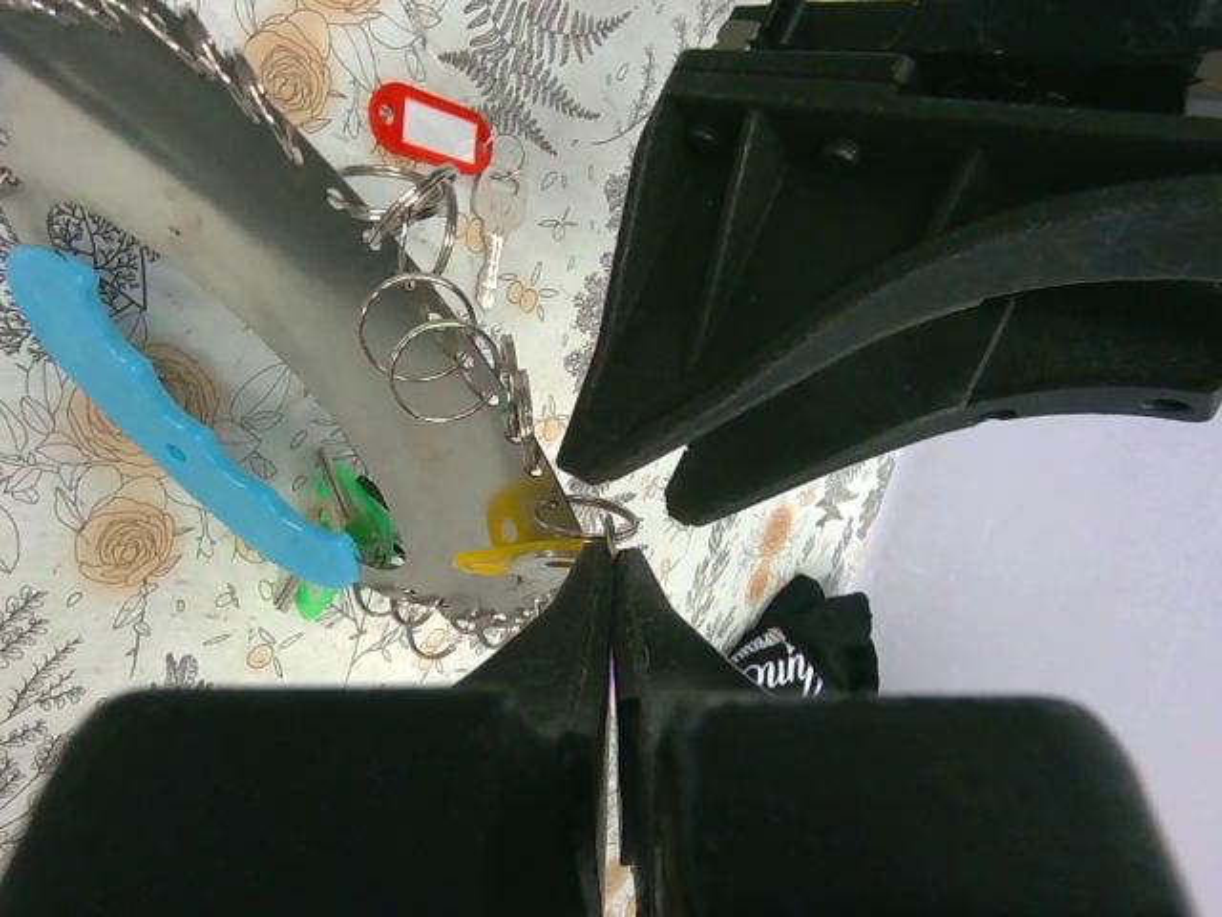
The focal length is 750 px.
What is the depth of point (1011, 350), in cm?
15.8
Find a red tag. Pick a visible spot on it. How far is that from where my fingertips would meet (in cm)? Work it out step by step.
Where the fingertips would meet: at (614, 560), depth ≈ 14.9 cm
Red tag: at (417, 125), depth ≈ 24.7 cm
Ahead = object depth − fingertip depth = 24.7 − 14.9 = 9.8 cm
Right of the fingertips ≈ -6.6 cm
Down from the fingertips ≈ -13.2 cm
Total distance = √(ahead² + right² + down²) = √(9.8² + (-6.6)² + (-13.2)²) = 17.7 cm
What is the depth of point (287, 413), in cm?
24.6
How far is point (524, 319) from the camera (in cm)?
30.9
